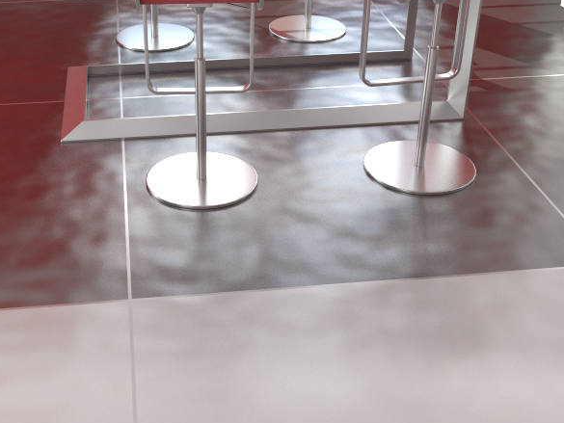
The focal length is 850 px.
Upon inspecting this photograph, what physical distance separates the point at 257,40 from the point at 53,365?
8.47 feet

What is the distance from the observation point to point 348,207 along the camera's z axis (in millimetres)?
3048

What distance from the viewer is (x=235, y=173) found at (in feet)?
10.5

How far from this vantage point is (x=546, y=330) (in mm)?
2512

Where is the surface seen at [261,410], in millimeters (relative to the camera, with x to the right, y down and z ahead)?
(-53, 502, 2193)

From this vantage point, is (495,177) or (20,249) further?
(495,177)

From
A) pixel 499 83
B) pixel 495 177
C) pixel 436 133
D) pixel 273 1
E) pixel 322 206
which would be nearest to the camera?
pixel 322 206

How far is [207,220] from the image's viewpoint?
2946 millimetres

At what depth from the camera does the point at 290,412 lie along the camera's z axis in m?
2.19

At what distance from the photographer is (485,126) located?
11.9 feet

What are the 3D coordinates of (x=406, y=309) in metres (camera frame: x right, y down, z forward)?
(0.36, 0.29, 2.57)

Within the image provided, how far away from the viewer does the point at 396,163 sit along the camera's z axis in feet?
10.9

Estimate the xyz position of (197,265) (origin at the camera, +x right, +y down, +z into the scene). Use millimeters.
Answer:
(-270, 171, 2715)

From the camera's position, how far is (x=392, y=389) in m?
2.28

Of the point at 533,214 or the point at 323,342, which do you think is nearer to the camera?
the point at 323,342

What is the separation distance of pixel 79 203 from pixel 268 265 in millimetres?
757

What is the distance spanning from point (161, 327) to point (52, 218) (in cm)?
72

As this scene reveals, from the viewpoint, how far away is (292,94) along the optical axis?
3.87m

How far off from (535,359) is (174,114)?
1.89 metres

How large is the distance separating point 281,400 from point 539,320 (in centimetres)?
83

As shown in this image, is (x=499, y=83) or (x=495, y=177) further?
(x=499, y=83)

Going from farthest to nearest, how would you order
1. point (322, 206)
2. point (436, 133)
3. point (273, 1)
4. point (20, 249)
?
point (273, 1) > point (436, 133) > point (322, 206) > point (20, 249)

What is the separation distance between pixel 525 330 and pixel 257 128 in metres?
1.46
